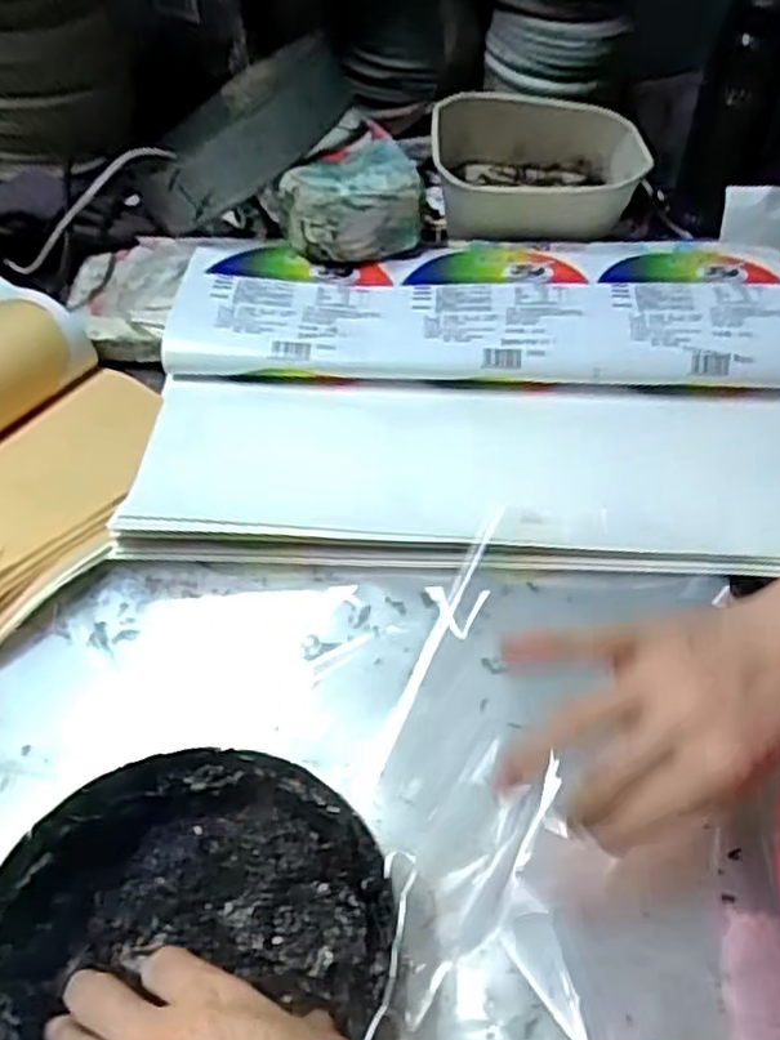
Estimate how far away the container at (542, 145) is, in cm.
71.3
